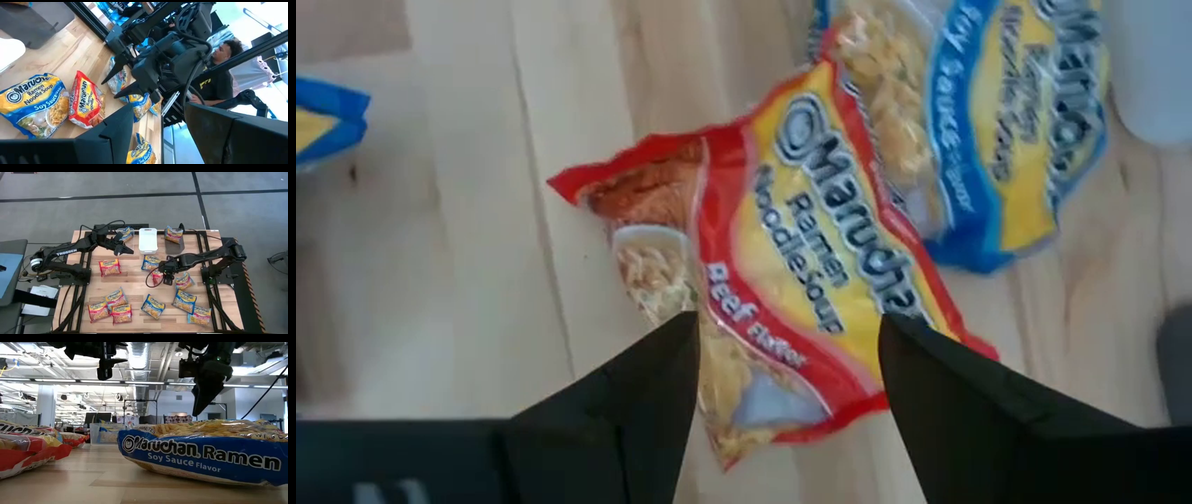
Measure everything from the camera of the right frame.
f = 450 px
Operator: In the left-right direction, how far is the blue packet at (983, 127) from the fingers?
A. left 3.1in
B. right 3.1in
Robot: B
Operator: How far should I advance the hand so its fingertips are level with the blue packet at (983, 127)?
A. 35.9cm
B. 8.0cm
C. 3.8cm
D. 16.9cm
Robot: B
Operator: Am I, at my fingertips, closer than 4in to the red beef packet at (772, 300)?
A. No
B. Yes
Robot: B
